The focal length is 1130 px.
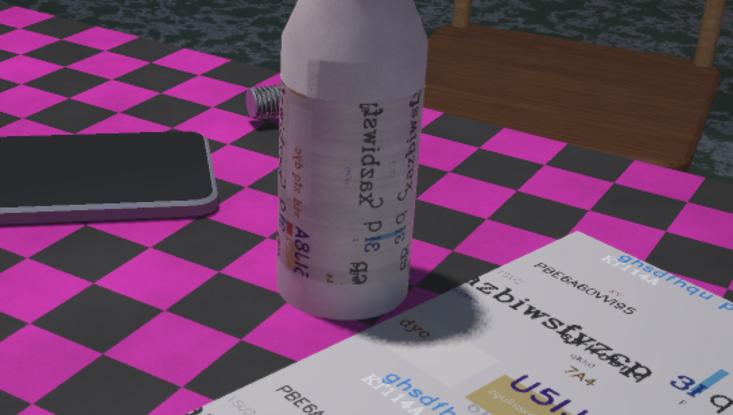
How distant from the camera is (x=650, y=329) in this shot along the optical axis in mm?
415

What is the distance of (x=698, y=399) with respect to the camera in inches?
14.90

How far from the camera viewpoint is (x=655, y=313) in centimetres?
42.6

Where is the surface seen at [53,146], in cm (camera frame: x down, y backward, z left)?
(-2.8, -51.1, 14.3)

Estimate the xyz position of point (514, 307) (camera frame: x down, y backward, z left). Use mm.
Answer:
(37, -423, -55)

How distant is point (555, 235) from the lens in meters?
0.478

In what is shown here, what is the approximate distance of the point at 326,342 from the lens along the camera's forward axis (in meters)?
0.396

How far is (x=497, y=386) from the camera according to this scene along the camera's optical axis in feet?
1.242

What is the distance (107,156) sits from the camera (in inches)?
19.82

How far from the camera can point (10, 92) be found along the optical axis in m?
0.588

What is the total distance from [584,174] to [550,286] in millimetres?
109

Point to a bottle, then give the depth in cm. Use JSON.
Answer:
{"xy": [351, 119], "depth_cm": 37.4}

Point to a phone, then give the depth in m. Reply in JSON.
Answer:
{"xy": [57, 178], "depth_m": 0.481}
